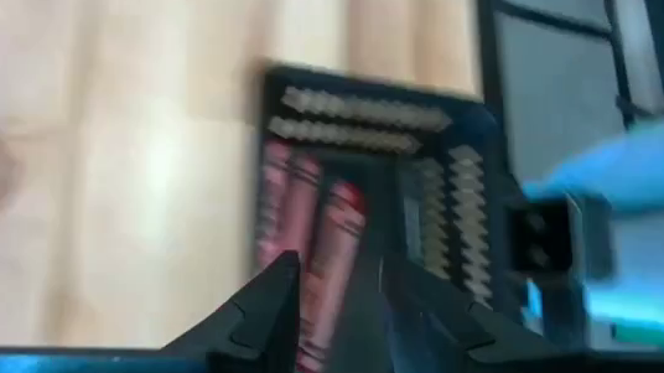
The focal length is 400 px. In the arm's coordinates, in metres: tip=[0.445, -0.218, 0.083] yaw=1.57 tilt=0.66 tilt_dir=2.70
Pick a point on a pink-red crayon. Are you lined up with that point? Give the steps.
Pink-red crayon: at (327, 273)
Going straight down, the gripper lands at: (270, 284)
Error right in the picture ≈ 0.025 m
Error up in the picture ≈ 0.005 m
Picture right, in the arm's axes = (cos(yaw), sin(yaw)) = (cos(1.57), sin(1.57)) = (0.001, 1.000)
Picture up, in the arm's axes = (-sin(yaw), cos(yaw)) = (-1.000, 0.001)
Move = error right · picture right + error up · picture up = 0.025 · (0.001, 1.000) + 0.005 · (-1.000, 0.001) = (-0.005, 0.025) m
New position = tip + move = (0.445, -0.218) + (-0.005, 0.025) = (0.440, -0.193) m
Distance to move = √((-0.005)² + 0.025²) = 0.025 m
Lined up (within 0.02 m)? 0.025 ≥ 0.02, so no
